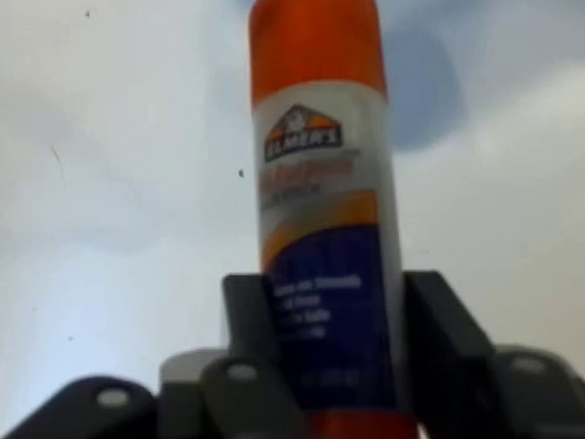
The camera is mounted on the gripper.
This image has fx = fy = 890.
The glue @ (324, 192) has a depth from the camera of one hundred sixty-seven millimetres.
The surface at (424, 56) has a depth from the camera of two hundred fifty-six millimetres.
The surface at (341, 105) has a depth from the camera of one hundred seventy-four millimetres.
